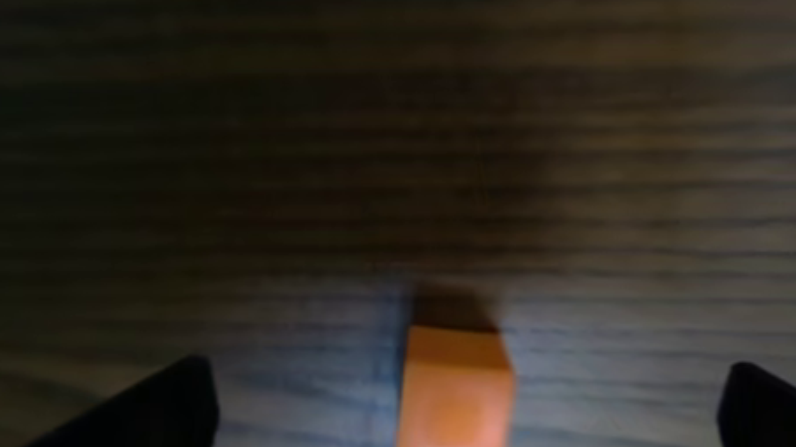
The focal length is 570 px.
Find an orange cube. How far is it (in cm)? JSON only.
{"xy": [460, 384], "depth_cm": 13.1}
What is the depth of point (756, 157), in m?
0.161
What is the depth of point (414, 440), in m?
0.132
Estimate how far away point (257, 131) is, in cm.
14.9
